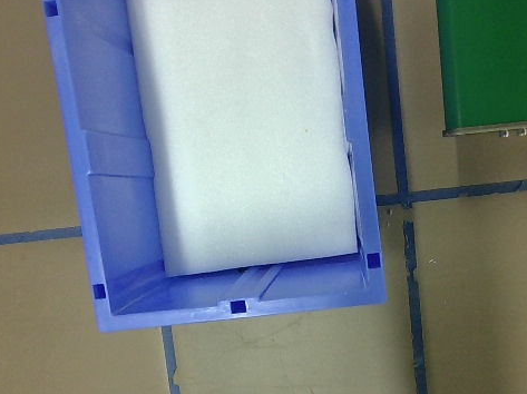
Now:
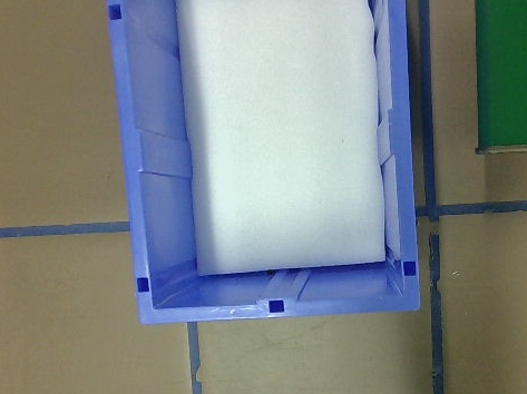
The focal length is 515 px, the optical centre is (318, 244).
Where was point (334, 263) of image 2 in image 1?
[305, 257]
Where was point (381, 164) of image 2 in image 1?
[347, 152]
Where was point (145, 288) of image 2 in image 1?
[102, 295]
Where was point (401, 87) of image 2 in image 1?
[354, 71]
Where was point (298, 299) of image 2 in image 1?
[260, 299]
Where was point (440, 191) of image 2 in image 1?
[412, 178]
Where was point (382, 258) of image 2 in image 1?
[355, 250]
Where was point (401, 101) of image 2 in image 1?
[355, 86]
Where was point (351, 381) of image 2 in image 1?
[331, 376]
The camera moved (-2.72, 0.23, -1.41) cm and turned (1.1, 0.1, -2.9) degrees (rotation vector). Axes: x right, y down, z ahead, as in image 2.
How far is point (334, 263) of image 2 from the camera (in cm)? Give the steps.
Match in image 1: (305, 257)
Lens distortion: small
Without the rotation = (305, 257) rotated by (-1.1, -0.1, 2.9) degrees = (303, 266)
Disparity in x = 303 - 334 = -31 px
Pixels from centre = 303 - 318 = -15 px
Depth = (focal length * move right - pixels from centre * move ahead) / disparity = (515 * (-2.72) - (-15) * (-1.41)) / (-31) = (-1400.8 - 21.15) / (-31) = -1421.95 / (-31) = 45.9 cm
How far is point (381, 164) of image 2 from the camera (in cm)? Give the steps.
Match in image 1: (347, 152)
Lens distortion: small
Without the rotation = (347, 152) rotated by (-1.1, -0.1, 2.9) degrees = (350, 164)
Disparity in x = 350 - 381 = -31 px
Pixels from centre = 350 - 318 = 32 px
Depth = (focal length * move right - pixels from centre * move ahead) / disparity = (515 * (-2.72) - 32 * (-1.41)) / (-31) = (-1400.8 - (-45.12)) / (-31) = -1355.68 / (-31) = 43.7 cm
